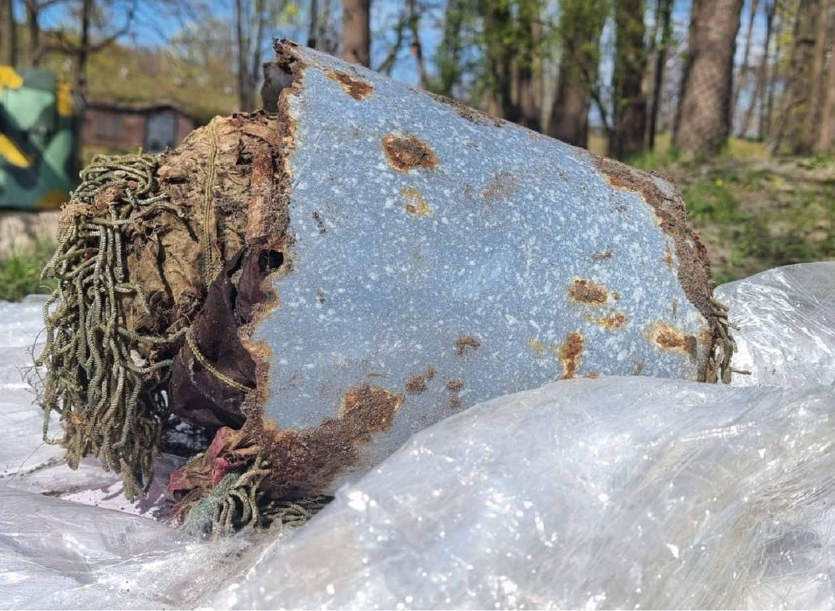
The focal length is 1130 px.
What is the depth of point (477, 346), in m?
0.601
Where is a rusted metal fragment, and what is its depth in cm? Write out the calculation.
Pixel: (449, 265)
Endpoints: (286, 258), (706, 278)
Span in pixels = sqrt((706 - 286)**2 + (278 - 258)**2) = 420 px
Real span ~ 22.7 cm
Depth = focal length * real span / span in pixels = 1130 * 22.7 / 420 = 61.1 cm
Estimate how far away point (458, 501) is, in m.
0.522
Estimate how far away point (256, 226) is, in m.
0.585
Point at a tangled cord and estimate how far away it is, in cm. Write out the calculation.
Pixel: (101, 332)
Endpoints: (103, 156), (131, 499)
Span in pixels = sqrt((131 - 103)**2 + (499 - 156)**2) = 344 px
Real span ~ 20.1 cm
Depth = focal length * real span / span in pixels = 1130 * 20.1 / 344 = 66.0 cm
